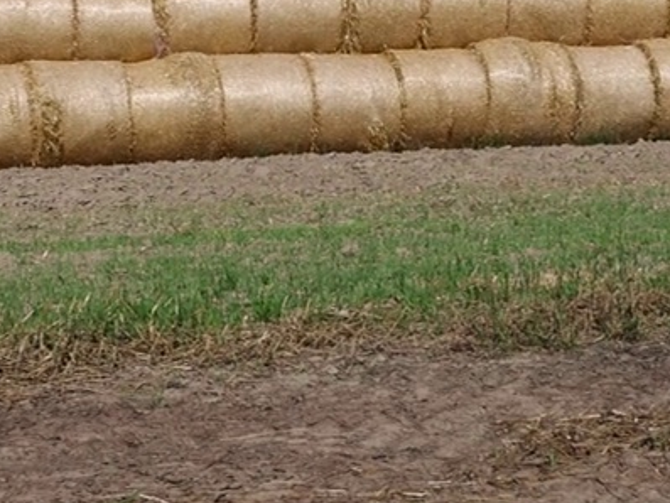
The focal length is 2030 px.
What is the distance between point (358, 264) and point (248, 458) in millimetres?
3699

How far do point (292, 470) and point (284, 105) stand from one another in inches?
395

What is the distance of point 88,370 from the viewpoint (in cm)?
850

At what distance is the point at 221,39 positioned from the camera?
17.4 meters

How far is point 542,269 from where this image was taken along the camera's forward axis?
34.1 ft

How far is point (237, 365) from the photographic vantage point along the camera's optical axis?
28.2 feet

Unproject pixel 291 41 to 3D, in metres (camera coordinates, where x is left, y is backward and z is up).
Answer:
(0.38, -17.64, 1.82)

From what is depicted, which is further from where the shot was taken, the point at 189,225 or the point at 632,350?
the point at 189,225

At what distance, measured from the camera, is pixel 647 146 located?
17.9 meters

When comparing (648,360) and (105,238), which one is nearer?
(648,360)

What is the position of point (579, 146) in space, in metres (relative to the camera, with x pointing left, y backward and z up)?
(-2.13, -17.87, 0.92)

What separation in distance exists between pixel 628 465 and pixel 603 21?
38.4ft

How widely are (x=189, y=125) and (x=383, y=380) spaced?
28.4 feet

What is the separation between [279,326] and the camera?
9032 mm

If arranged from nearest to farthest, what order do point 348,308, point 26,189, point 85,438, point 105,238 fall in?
point 85,438 < point 348,308 < point 105,238 < point 26,189

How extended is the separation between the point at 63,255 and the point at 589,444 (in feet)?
16.2

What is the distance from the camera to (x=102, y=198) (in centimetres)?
1472

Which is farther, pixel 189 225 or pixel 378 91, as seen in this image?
pixel 378 91

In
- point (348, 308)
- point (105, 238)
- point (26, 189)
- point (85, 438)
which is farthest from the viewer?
point (26, 189)

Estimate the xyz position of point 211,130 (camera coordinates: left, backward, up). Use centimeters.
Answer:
(102, -1682, 100)

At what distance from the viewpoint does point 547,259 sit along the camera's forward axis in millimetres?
10817

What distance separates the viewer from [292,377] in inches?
331

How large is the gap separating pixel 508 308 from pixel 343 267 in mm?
1562
